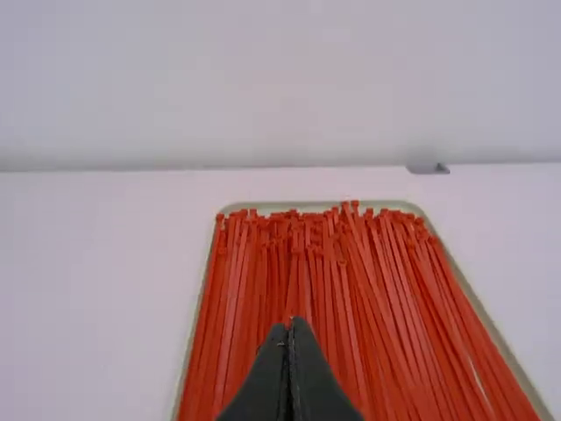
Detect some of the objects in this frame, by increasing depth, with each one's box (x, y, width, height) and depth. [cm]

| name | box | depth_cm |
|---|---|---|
| red zip tie | [187, 213, 52, 207] | 23.9 |
| red zip tie | [414, 252, 80, 167] | 24.4 |
| red zip tie | [429, 238, 110, 182] | 24.4 |
| red zip tie | [394, 223, 63, 196] | 24.5 |
| red zip tie | [343, 247, 46, 172] | 24.5 |
| red zip tie | [326, 240, 33, 165] | 25.7 |
| red zip tie | [223, 222, 30, 184] | 25.7 |
| red zip tie | [323, 218, 17, 161] | 27.1 |
| red zip tie | [239, 218, 20, 159] | 28.4 |
| red zip tie | [258, 221, 12, 123] | 29.3 |
| red zip tie | [381, 218, 59, 200] | 29.7 |
| red zip tie | [342, 233, 72, 186] | 30.6 |
| red zip tie | [283, 248, 16, 77] | 30.8 |
| red zip tie | [269, 238, 13, 86] | 31.5 |
| red zip tie | [314, 246, 13, 109] | 31.9 |
| red zip tie | [213, 221, 35, 195] | 34.3 |

